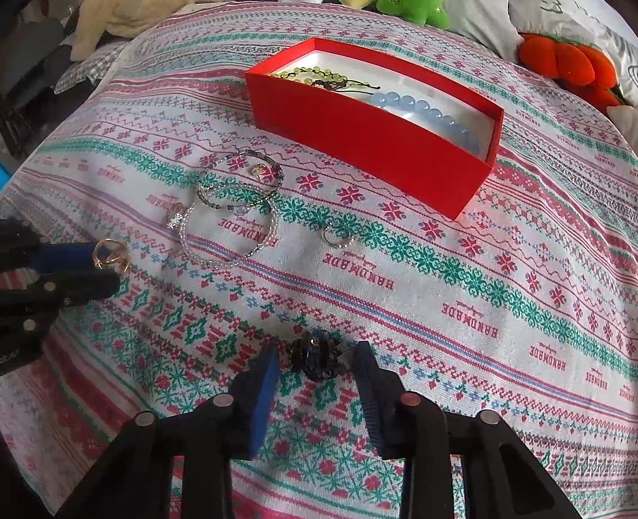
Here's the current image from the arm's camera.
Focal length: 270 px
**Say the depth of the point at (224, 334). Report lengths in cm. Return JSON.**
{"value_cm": 12.7}

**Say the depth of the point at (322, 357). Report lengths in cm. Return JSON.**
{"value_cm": 11.7}

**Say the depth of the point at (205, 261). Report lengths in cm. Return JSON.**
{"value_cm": 14.6}

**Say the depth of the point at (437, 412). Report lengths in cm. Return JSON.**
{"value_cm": 6.5}

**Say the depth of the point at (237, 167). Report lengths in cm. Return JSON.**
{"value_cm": 18.4}

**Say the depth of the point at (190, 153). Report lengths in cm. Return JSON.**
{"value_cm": 19.2}

